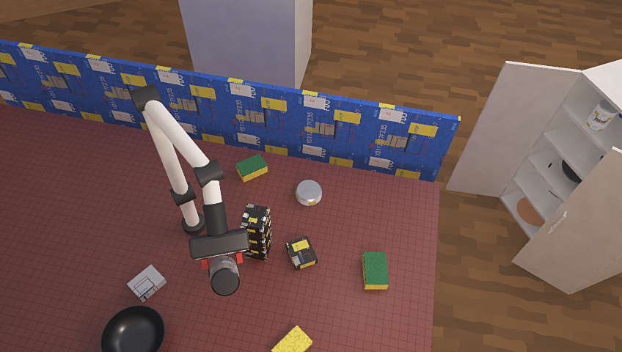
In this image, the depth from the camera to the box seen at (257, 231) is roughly 1.23 metres.
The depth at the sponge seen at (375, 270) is 1.33 metres.
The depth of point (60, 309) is 1.28 metres.
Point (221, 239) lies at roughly 1.07 metres from the camera.
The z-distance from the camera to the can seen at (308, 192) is 1.48 metres.
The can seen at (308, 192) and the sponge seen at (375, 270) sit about 0.33 metres from each other.
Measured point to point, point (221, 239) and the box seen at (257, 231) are 0.17 metres apart.
